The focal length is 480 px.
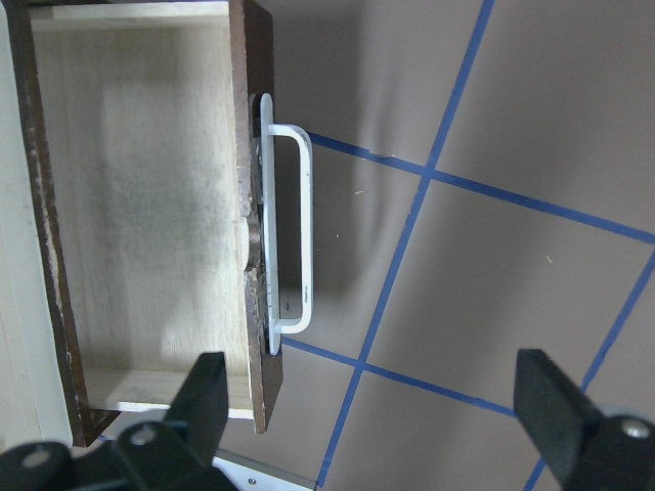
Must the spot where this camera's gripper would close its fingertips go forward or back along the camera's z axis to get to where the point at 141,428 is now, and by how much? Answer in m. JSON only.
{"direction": "back", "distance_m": 0.060}

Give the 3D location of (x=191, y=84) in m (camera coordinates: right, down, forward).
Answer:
(-0.112, -0.126, 0.375)

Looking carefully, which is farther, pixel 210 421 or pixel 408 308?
pixel 408 308

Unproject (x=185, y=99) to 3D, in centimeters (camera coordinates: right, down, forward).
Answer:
(-11.9, -11.5, 38.0)

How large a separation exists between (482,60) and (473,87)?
2.4 centimetres

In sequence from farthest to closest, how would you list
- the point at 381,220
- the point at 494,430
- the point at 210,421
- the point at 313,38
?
the point at 494,430 → the point at 381,220 → the point at 313,38 → the point at 210,421

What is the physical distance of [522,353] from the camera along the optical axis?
0.452 ft

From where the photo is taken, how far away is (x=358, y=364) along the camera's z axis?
558mm

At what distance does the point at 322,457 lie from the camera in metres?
0.605

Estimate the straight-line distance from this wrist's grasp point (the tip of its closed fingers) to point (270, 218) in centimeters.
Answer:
21.1

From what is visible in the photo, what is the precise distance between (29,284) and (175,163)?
0.141 meters

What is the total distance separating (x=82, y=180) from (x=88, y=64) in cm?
9.5

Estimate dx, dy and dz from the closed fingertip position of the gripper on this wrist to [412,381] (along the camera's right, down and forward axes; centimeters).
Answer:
(7.8, 12.0, 39.4)

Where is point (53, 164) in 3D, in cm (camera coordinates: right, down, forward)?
(-23.8, -6.8, 40.3)

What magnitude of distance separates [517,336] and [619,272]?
4.70 inches

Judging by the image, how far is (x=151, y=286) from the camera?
43.1 centimetres

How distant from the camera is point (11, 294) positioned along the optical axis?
31.4 centimetres

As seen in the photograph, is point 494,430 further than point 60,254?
Yes

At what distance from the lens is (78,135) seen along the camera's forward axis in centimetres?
39.7

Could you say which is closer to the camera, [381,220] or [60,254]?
[60,254]

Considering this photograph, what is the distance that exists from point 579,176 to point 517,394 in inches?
14.99

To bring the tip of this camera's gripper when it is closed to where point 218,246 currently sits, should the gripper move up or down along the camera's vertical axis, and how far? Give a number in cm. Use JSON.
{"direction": "up", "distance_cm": 3.7}

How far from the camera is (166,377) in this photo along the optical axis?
0.446 meters

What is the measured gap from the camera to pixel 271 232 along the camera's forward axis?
0.362 metres

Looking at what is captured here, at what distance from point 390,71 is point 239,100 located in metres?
0.205

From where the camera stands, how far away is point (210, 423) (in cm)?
12.5

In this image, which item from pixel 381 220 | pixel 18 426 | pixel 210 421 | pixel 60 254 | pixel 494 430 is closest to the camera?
pixel 210 421
